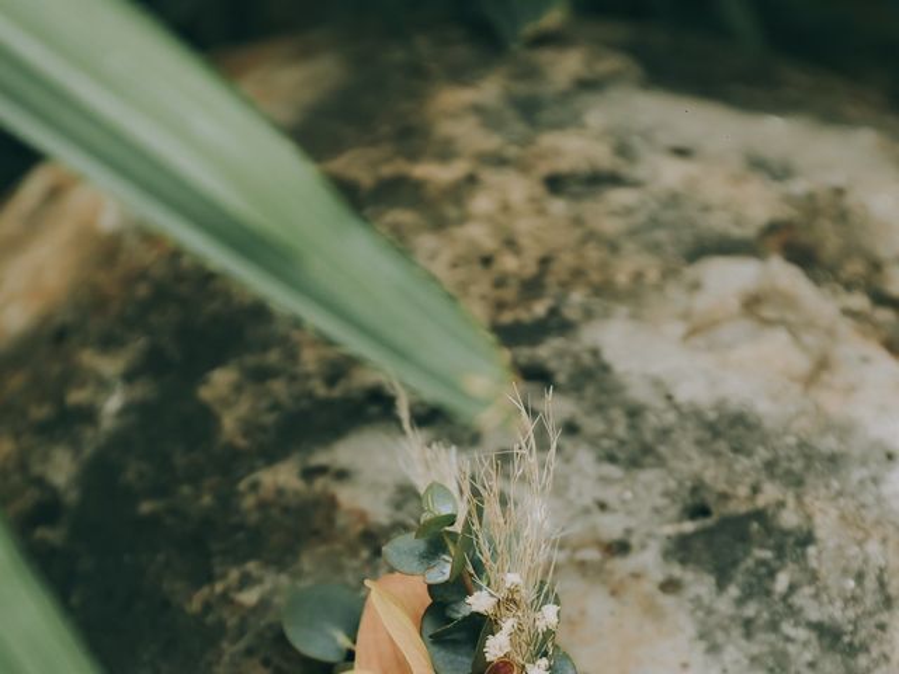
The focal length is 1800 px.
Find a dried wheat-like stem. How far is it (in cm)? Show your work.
Position in the image: (431, 461)
Edges: (395, 386), (465, 514)
Size in the image = √((465 - 395)² + (514 - 386)²) = 146 px
Physical size ≈ 4.3 cm
Distance = focal length × physical size / size in the image = 1800 × 4.3 / 146 = 53.0 cm
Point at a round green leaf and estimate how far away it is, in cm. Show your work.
Position in the image: (322, 621)
Edges: (288, 639), (361, 600)
Size in the image = √((361 - 288)² + (639 - 600)²) = 83 px
Physical size ≈ 2.5 cm
Distance = focal length × physical size / size in the image = 1800 × 2.5 / 83 = 54.2 cm
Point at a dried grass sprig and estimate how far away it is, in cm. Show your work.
Position in the image: (517, 538)
Edges: (517, 395), (517, 662)
Size in the image = 662 - 395 = 267 px
Physical size ≈ 7.4 cm
Distance = focal length × physical size / size in the image = 1800 × 7.4 / 267 = 49.9 cm
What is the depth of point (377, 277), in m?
0.491
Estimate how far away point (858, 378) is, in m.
0.608
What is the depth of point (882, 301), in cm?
64.6
